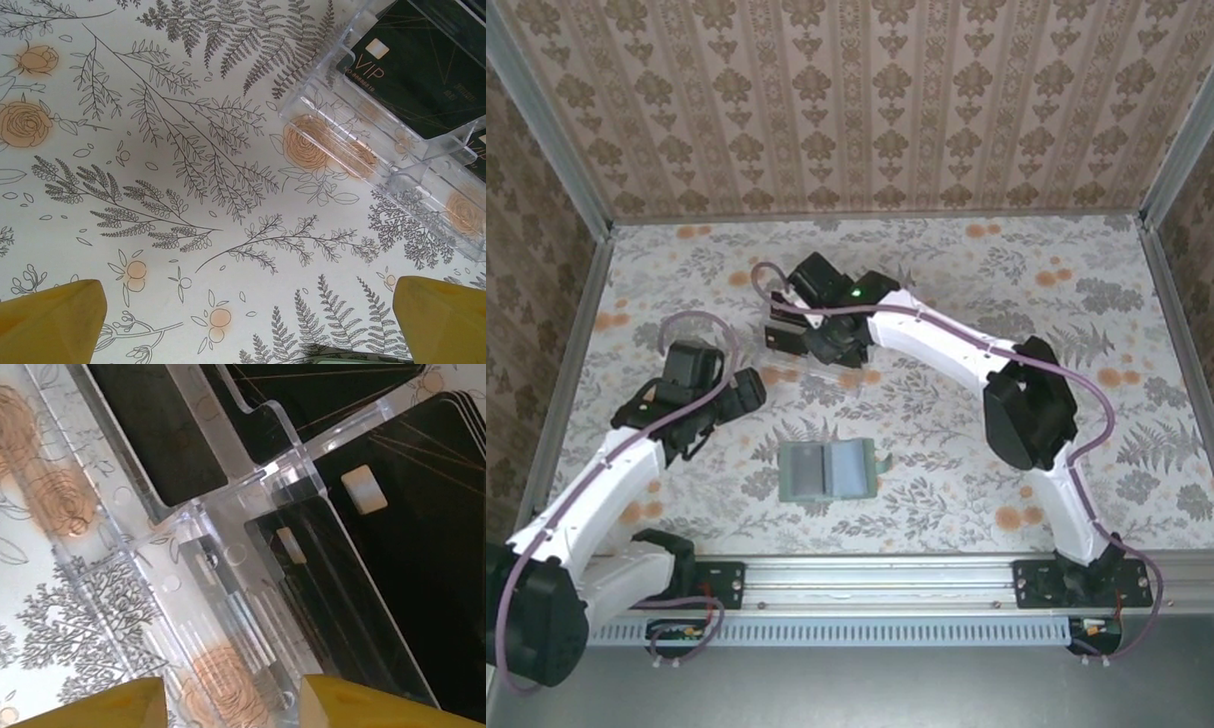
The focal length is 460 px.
the rack at (x=119, y=524) offset from gripper (L/R) ... 46 mm left
